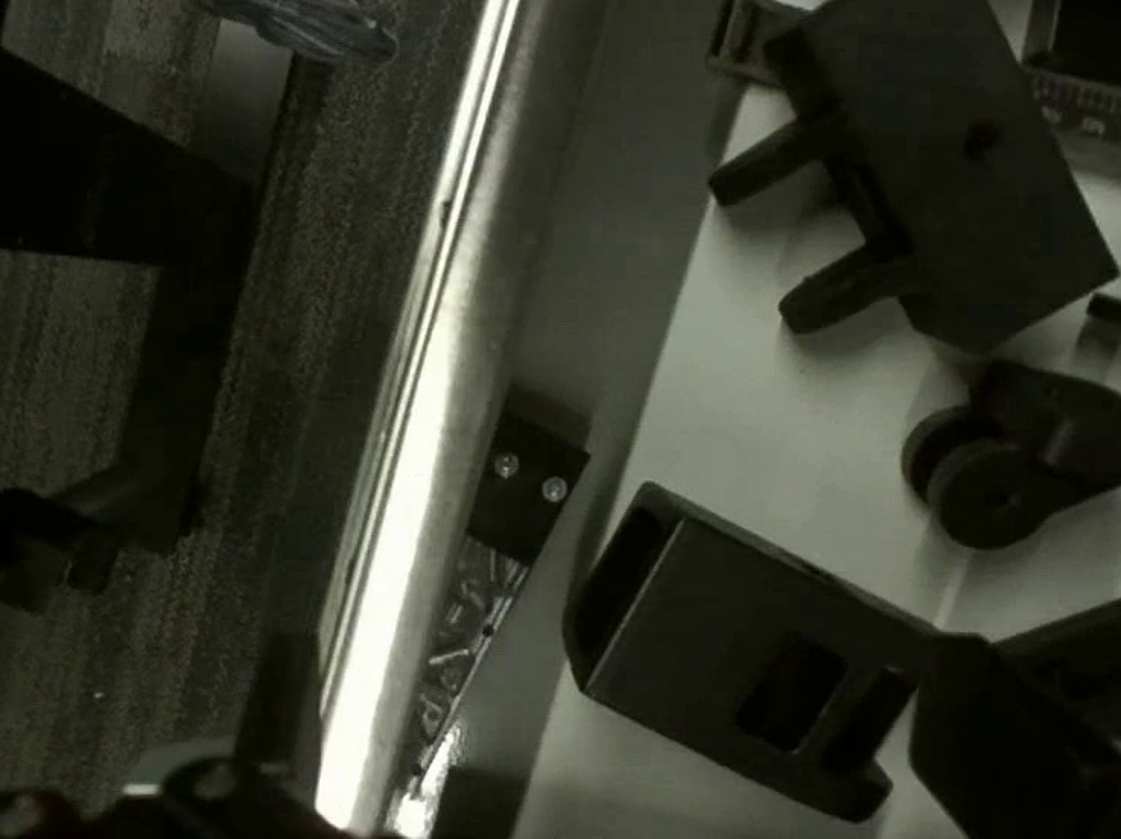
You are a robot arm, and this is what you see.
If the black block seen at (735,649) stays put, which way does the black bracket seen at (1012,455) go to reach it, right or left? left
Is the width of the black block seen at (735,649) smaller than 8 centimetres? yes
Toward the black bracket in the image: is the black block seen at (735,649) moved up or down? up
